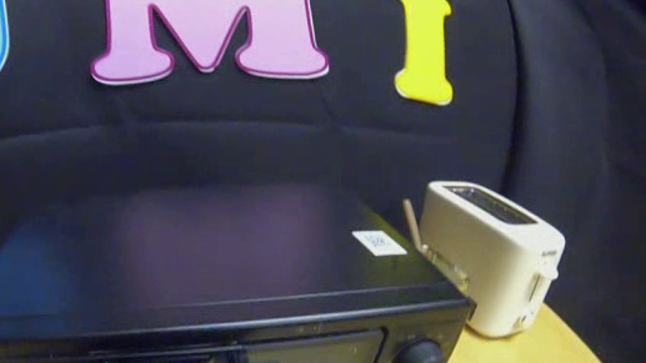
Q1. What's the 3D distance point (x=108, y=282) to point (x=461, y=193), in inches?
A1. 21.2 in

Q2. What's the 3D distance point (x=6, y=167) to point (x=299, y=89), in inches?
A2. 19.6 in

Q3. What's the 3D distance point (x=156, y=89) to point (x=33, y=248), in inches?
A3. 16.2 in

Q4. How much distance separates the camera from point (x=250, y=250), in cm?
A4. 25.4 cm

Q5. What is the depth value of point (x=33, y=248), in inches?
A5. 8.9 in

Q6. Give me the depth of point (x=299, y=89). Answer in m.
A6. 0.676 m

